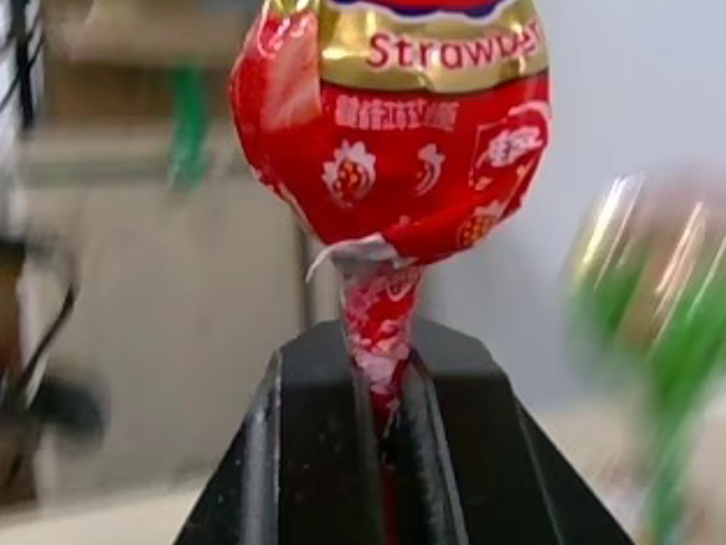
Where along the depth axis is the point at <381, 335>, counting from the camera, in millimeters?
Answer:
84 millimeters
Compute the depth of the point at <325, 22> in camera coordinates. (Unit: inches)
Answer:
3.1 inches
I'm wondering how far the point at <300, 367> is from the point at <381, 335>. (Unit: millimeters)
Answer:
8 millimeters
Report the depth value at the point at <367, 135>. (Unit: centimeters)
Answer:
7.9 centimeters
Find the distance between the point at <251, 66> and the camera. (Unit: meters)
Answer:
0.083 meters
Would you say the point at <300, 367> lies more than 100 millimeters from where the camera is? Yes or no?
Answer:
no
